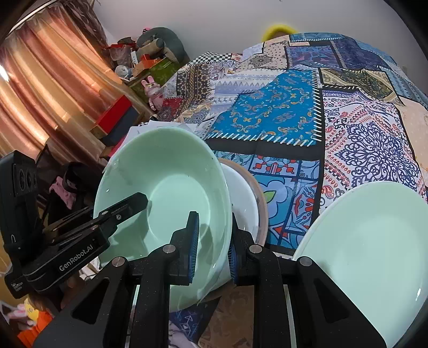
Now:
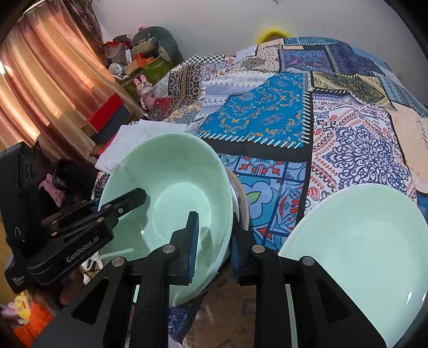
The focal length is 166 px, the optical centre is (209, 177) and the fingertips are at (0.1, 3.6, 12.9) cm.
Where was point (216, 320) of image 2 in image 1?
[232, 319]
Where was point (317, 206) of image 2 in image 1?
[332, 205]
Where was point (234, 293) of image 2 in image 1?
[247, 293]
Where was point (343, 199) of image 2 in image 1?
[356, 196]
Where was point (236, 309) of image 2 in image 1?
[251, 308]
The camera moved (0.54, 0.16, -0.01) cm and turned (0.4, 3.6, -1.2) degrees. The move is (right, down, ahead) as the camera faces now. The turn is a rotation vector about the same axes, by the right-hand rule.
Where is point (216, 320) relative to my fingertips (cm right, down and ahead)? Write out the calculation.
In image 1: (232, 319)
Lens distortion: too large to triangulate
Depth ≈ 11.3 cm
Right of the camera ≈ 0.7 cm
Down from the camera ≈ 13.4 cm
From the fingertips = (right, down, depth) − fingertips = (0.7, 13.4, 11.3) − (0.1, 3.6, 12.9) = (0.6, 9.8, -1.6) cm
Between the fingers? no
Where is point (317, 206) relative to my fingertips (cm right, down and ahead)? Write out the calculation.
In image 1: (332, 205)
Lens distortion: too large to triangulate
Depth ≈ 11.8 cm
Right of the camera ≈ 9.3 cm
Down from the camera ≈ 2.5 cm
From the fingertips = (right, down, depth) − fingertips = (9.3, 2.5, 11.8) − (0.1, 3.6, 12.9) = (9.2, -1.1, -1.1) cm
Between the fingers? no
